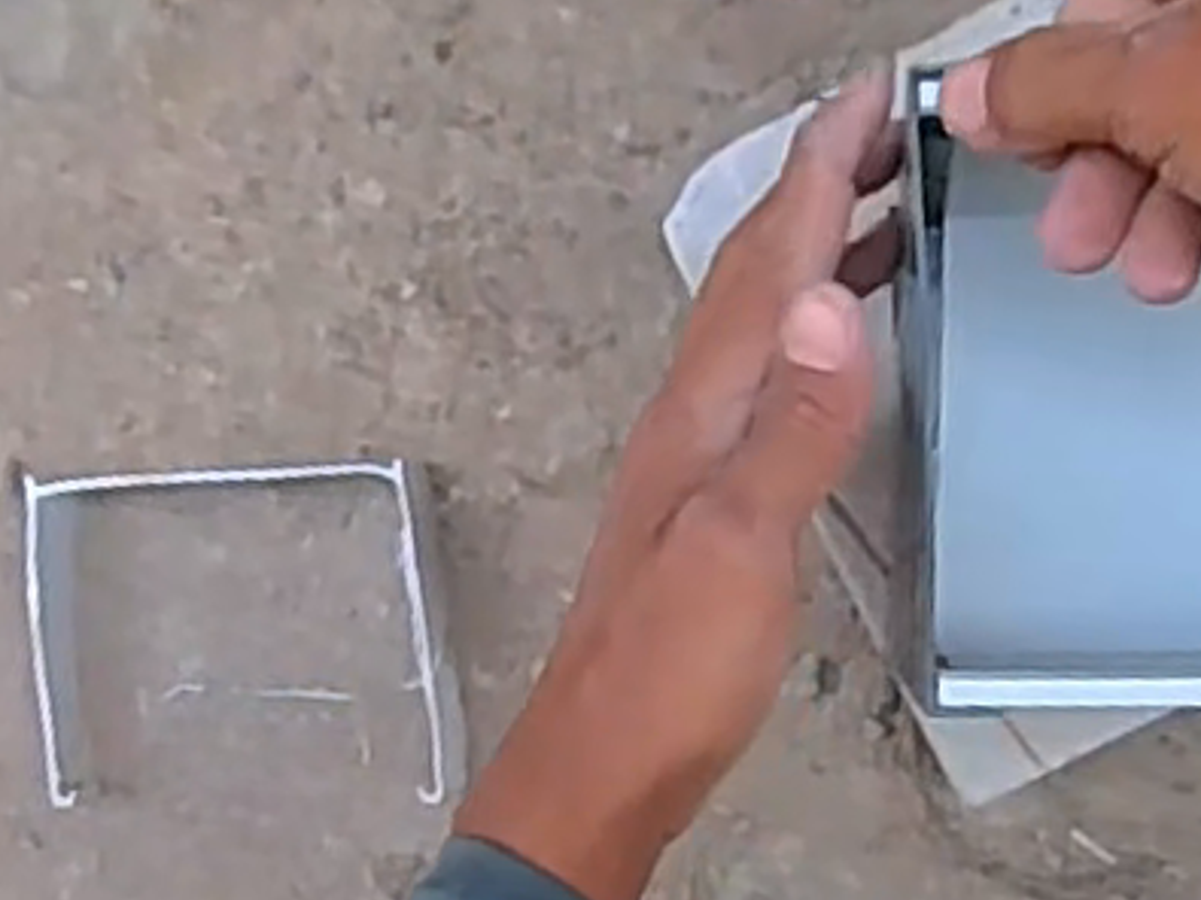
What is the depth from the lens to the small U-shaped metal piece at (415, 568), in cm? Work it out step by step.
Edges: (27, 647), (452, 647)
True span parallel to the image plane ≈ 13.9 cm
Apparent span = 452 - 27 = 425 px
Focal length ≈ 1900 px
Depth = focal length × true span / apparent span = 1900 × 13.9 / 425 = 62.1 cm
